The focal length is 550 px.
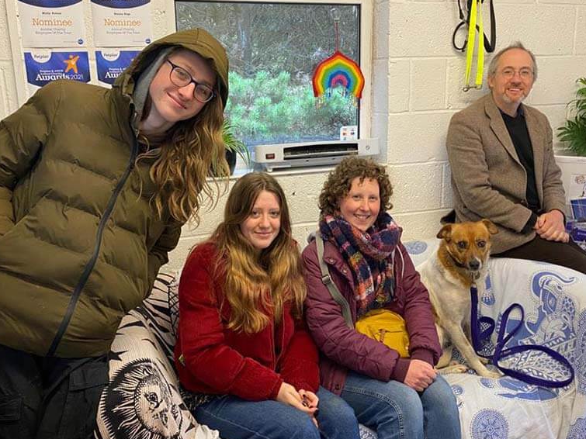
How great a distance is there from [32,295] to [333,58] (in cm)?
173

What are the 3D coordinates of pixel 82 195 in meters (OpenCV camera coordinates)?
(-0.50, -0.06, 1.33)

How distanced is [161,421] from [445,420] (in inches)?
32.5

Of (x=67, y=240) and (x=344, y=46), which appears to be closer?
(x=67, y=240)

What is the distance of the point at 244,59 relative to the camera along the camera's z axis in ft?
7.93

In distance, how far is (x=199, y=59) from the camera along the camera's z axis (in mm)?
1359

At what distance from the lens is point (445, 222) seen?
99.7 inches

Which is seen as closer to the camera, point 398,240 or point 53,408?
point 53,408

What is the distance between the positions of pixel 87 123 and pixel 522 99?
1.99m

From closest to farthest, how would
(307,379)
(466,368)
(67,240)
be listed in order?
(67,240), (307,379), (466,368)

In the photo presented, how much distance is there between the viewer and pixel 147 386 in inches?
55.0

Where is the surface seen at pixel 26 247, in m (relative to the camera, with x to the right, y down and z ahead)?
(-0.61, 0.06, 1.26)

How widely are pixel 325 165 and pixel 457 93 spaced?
0.72 meters

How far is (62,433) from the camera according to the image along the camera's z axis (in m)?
1.31

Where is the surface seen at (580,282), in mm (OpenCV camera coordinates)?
(1008, 221, 1916)

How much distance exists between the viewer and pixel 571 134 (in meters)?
2.71

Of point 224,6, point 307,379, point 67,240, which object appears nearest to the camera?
point 67,240

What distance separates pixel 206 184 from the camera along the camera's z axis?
62.4 inches

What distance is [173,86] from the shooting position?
1349mm

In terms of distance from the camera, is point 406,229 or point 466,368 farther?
point 406,229

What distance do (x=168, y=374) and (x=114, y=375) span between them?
26 cm

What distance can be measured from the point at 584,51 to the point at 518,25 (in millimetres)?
420

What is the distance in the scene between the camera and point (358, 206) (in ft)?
5.92
